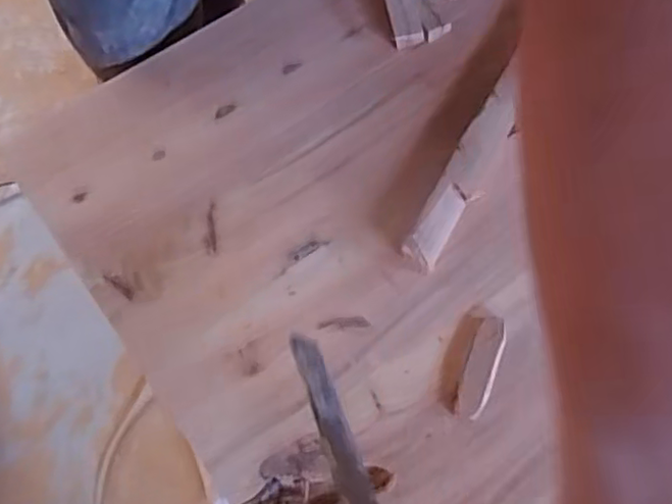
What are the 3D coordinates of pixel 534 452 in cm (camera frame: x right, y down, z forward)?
(10.9, 11.0, 35.1)

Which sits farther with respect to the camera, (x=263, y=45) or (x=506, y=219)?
(x=263, y=45)

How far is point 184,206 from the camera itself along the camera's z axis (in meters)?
0.443

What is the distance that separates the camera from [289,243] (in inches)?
16.63

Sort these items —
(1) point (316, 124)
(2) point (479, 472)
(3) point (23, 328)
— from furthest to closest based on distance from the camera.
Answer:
(3) point (23, 328)
(1) point (316, 124)
(2) point (479, 472)

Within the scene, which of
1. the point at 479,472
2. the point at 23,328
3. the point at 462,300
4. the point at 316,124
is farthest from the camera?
the point at 23,328

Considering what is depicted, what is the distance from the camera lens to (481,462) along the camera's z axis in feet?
1.151

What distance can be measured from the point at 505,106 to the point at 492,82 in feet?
0.084

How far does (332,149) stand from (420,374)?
0.574 feet

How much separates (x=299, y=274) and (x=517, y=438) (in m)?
0.162

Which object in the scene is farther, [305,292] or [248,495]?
[305,292]

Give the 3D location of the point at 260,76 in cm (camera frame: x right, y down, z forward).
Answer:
(-5.7, -13.4, 49.5)

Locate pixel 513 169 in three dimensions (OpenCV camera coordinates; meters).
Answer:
(0.119, -0.055, 0.429)

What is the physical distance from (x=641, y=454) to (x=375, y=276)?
10.32 inches

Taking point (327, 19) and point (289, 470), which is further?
point (327, 19)

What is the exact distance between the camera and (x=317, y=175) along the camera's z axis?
0.450m

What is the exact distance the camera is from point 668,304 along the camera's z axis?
0.147 metres

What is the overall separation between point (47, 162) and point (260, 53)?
0.178 metres

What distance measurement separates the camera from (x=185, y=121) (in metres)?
0.475

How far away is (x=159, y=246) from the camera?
0.431m

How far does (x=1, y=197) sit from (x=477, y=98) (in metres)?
0.907

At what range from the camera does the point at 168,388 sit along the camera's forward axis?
382 mm

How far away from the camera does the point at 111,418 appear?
89.6 centimetres
